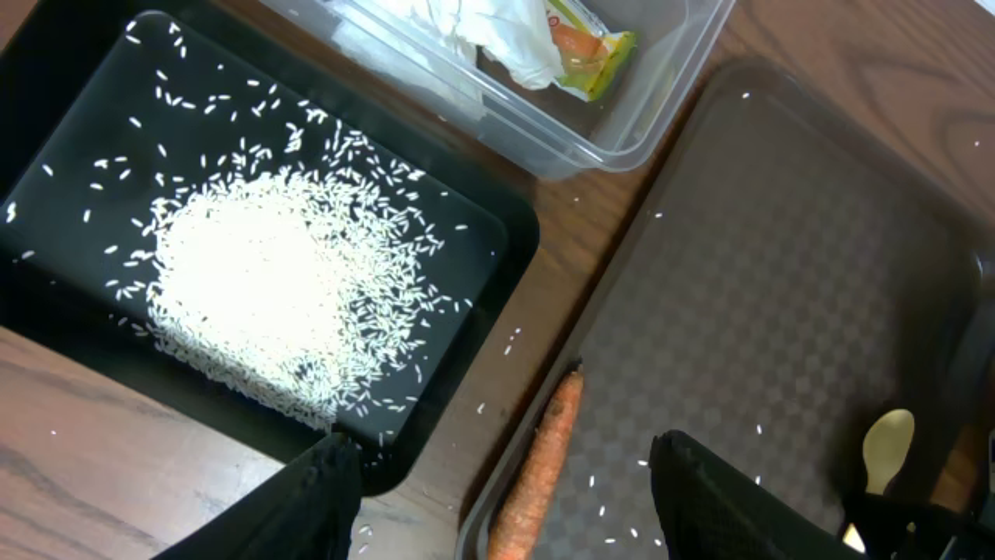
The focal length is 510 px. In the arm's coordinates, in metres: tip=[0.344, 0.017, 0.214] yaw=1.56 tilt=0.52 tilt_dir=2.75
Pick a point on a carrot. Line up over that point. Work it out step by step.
Carrot: at (516, 528)
Going straight down, the gripper lands at: (422, 344)
Offset right in the picture ~ 0.055 m
Offset up in the picture ~ -0.105 m
Picture right, in the arm's axes = (cos(yaw), sin(yaw)) = (cos(1.56), sin(1.56)) = (0.011, 1.000)
Picture up, in the arm's axes = (-sin(yaw), cos(yaw)) = (-1.000, 0.011)
Move = offset right * picture right + offset up * picture up = 0.055 * (0.011, 1.000) + (-0.105) * (-1.000, 0.011) = (0.106, 0.054) m
Target = tip + move = (0.344, 0.017) + (0.106, 0.054) = (0.450, 0.071) m
Distance to move = sqrt(0.106**2 + 0.054**2) = 0.119 m
Lined up before moving (within 0.02 m)? 0.119 >= 0.02, so no
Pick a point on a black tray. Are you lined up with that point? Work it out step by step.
Black tray: at (789, 304)
Going straight down, the gripper lands at: (422, 344)
Offset right in the picture ~ 0.260 m
Offset up in the picture ~ 0.027 m
Picture right, in the arm's axes = (cos(yaw), sin(yaw)) = (cos(1.56), sin(1.56)) = (0.011, 1.000)
Picture up, in the arm's axes = (-sin(yaw), cos(yaw)) = (-1.000, 0.011)
Move = offset right * picture right + offset up * picture up = 0.260 * (0.011, 1.000) + 0.027 * (-1.000, 0.011) = (-0.024, 0.260) m
Target = tip + move = (0.344, 0.017) + (-0.024, 0.260) = (0.320, 0.277) m
Distance to move = sqrt((-0.024)**2 + 0.260**2) = 0.261 m
Lined up (within 0.02 m)? 0.261 >= 0.02, so no
